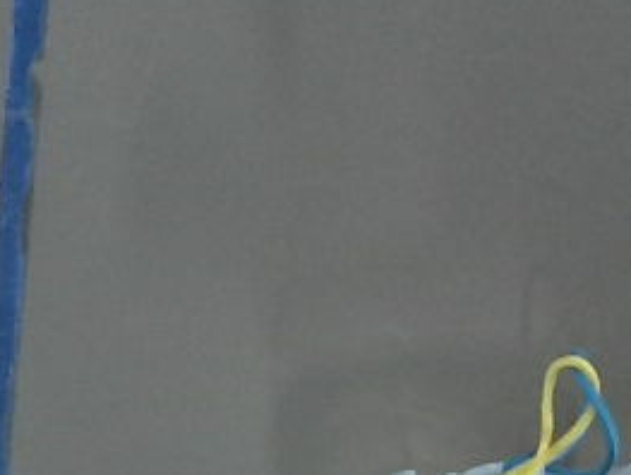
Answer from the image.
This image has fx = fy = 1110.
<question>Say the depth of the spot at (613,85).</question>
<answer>Close to 24.9cm.</answer>
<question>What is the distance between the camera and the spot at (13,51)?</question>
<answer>I'd estimate 30.4cm.</answer>
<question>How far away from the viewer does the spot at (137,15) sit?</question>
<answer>About 29.1cm from the camera.</answer>
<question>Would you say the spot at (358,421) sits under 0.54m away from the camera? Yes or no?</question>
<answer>yes</answer>
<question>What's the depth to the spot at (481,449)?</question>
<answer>Approximately 26.4cm.</answer>
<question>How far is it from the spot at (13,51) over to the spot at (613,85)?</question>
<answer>I'd say 15.8cm.</answer>
